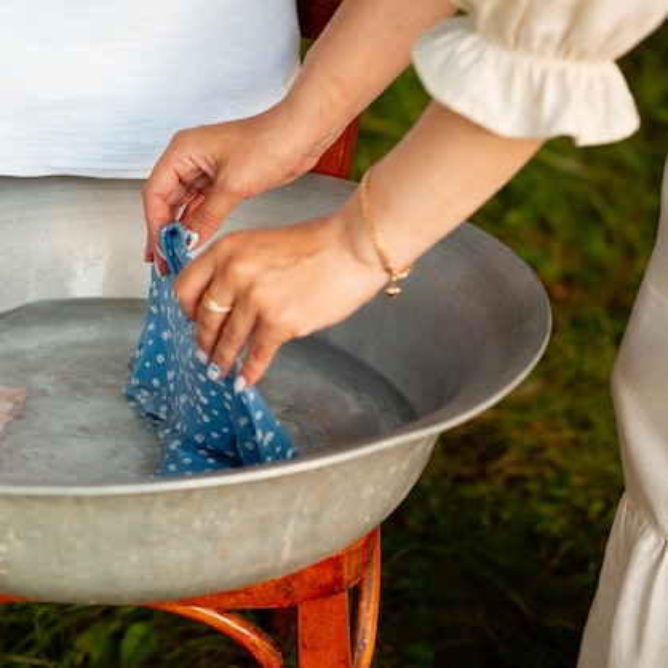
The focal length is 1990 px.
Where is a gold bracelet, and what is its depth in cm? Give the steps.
Pixel: (379, 242)
Edges: (363, 174), (398, 293)
Span in the image = sqrt((398 - 363)^2 + (293 - 174)^2) = 124 px
Actual span ≈ 8.3 cm
Depth = focal length * actual span / span in the image = 1990 * 8.3 / 124 = 133.2 cm
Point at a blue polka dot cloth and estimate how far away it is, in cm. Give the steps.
Pixel: (192, 395)
Edges: (163, 232), (227, 465)
Span in the image = sqrt((227 - 163)^2 + (465 - 232)^2) = 242 px
Actual span ≈ 17.2 cm
Depth = focal length * actual span / span in the image = 1990 * 17.2 / 242 = 141.4 cm
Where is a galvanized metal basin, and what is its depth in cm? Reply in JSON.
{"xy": [138, 515], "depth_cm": 121.7}
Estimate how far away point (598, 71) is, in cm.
118.1
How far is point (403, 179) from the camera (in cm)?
121.6
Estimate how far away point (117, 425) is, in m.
1.47
